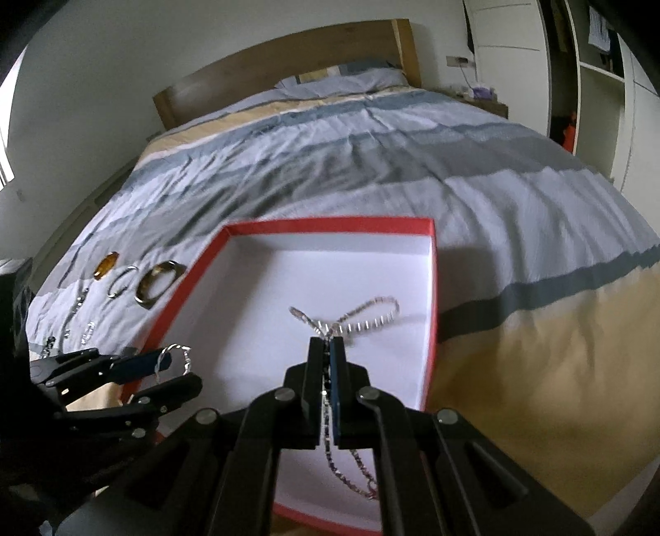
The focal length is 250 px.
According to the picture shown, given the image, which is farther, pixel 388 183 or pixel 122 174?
pixel 122 174

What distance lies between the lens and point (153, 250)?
0.338m

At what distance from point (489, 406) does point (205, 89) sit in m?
1.995

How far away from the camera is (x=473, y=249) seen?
0.188 meters

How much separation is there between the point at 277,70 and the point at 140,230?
1446 millimetres

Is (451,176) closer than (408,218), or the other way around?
(408,218)

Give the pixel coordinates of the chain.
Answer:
[347,320]

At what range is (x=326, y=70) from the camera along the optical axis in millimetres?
1165

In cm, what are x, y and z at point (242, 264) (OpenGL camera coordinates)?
(-8.8, 1.4, -25.5)

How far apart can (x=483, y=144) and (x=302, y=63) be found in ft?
4.767

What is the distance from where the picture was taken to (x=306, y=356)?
17.2cm

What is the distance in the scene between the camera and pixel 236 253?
264mm

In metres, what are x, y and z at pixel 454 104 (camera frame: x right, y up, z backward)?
(0.416, 0.564, -0.604)

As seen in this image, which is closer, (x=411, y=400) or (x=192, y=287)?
(x=411, y=400)

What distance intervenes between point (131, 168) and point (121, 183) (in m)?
0.195

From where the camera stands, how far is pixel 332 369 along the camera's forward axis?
0.098 meters

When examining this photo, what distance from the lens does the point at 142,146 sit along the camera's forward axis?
4.916 feet

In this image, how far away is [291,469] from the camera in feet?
0.393
